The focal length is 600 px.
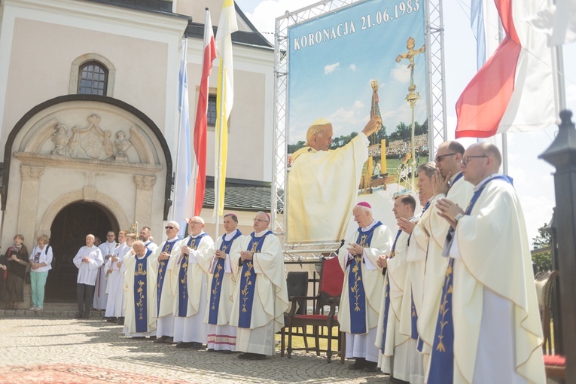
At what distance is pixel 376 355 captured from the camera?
7.26m

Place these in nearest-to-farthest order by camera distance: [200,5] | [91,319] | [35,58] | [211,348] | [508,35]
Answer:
[508,35] → [211,348] → [91,319] → [35,58] → [200,5]

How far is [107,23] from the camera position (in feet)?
62.0

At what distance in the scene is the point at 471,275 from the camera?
13.2 ft

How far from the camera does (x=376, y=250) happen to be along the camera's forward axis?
741 cm

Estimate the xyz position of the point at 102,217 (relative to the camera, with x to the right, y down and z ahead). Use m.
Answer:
(-6.06, 0.82, 19.44)

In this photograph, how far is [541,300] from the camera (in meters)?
4.48

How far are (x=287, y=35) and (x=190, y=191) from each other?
364cm

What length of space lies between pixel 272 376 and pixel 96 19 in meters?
15.5

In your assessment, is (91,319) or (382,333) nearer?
(382,333)

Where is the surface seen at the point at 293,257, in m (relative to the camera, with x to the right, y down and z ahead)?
(0.10, 1.24, 11.34)

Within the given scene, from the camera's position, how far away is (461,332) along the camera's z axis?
3996mm

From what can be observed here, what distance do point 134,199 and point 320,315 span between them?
1066 cm

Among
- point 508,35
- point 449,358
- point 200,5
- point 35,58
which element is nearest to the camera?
point 449,358

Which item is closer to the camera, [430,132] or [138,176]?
[430,132]

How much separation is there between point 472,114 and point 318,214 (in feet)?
17.4

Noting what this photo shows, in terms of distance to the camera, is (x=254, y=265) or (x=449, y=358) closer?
(x=449, y=358)

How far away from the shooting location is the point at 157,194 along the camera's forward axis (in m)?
17.7

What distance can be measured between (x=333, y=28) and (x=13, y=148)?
9.86 m

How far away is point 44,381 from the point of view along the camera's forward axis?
507 centimetres

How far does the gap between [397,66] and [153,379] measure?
262 inches

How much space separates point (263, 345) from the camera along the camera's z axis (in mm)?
8180

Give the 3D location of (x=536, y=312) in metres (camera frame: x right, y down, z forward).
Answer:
(1.66, 0.81, 3.98)
